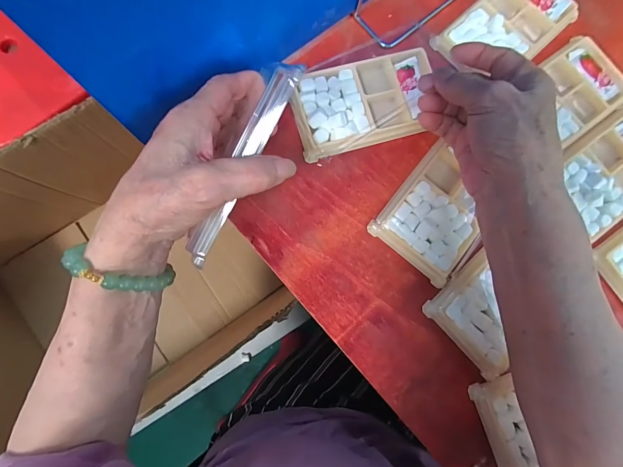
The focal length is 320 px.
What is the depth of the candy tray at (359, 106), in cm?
28.6
